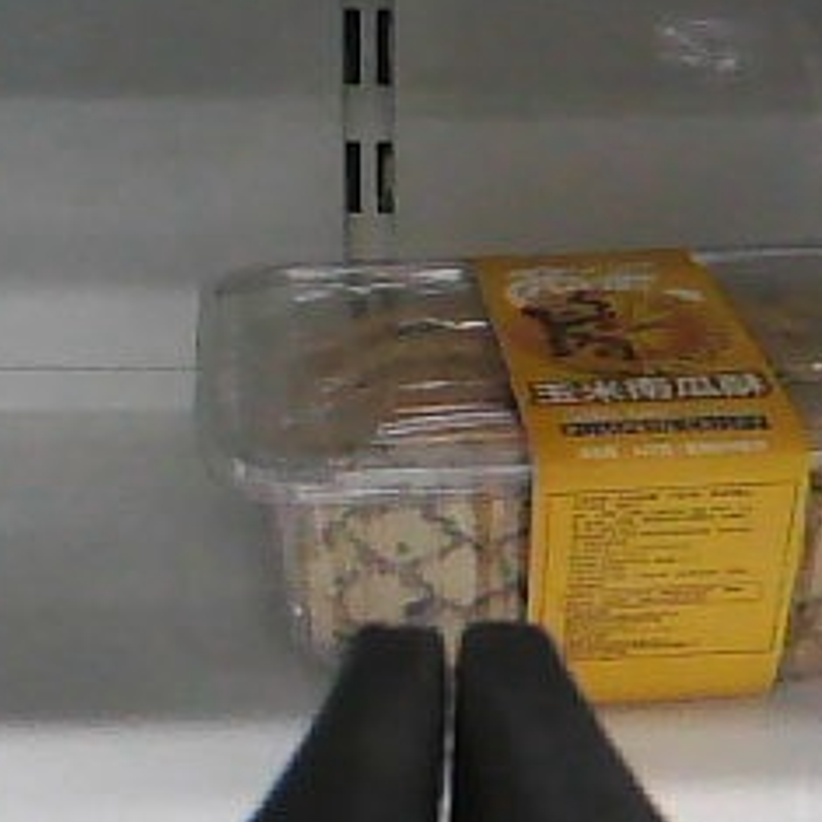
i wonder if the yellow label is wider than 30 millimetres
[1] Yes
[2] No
1
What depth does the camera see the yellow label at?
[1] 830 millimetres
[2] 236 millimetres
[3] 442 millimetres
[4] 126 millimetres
3
